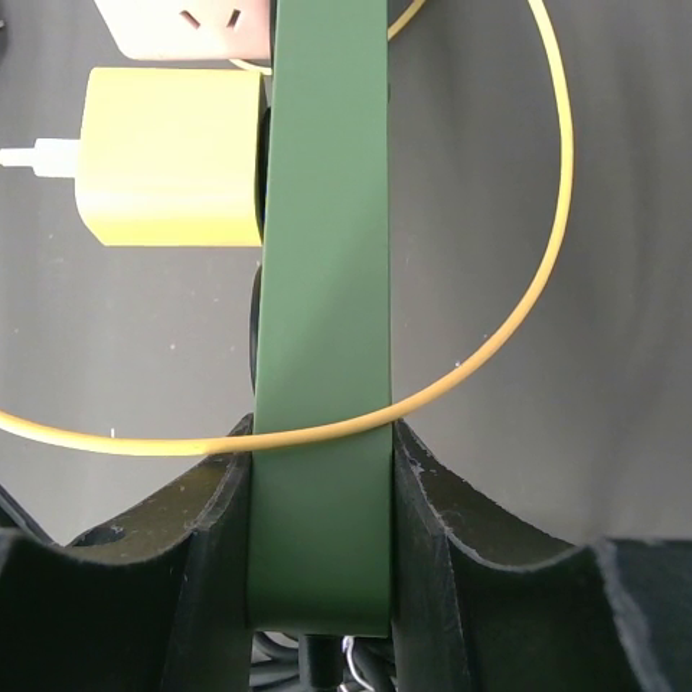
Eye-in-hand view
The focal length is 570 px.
To pan the camera from the long green socket strip toward the yellow plug, which way should it not turn, left or right?
=> Right
Would the yellow plug have to move leftward in the picture to reach its centre?
=> No
